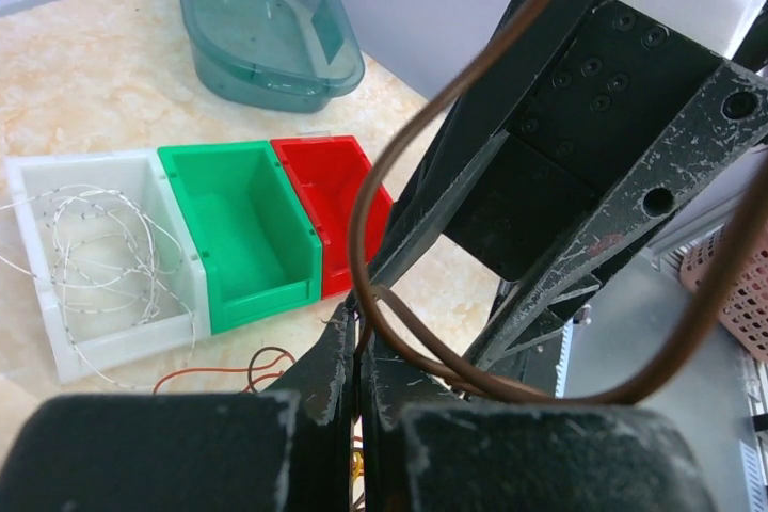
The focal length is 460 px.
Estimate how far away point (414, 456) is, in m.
0.034
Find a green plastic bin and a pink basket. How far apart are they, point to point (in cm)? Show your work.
Green plastic bin: at (255, 237), depth ≈ 53.0 cm
Pink basket: at (761, 315), depth ≈ 83.2 cm
Gap in the image plane ≈ 86.5 cm
Depth gap = 83.2 - 53.0 = 30.2 cm
Total distance = sqrt(gap in the image plane^2 + depth gap^2) = sqrt(86.5^2 + 30.2^2) = 91.6 cm
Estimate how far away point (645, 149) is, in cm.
14.3
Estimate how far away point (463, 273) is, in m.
0.654
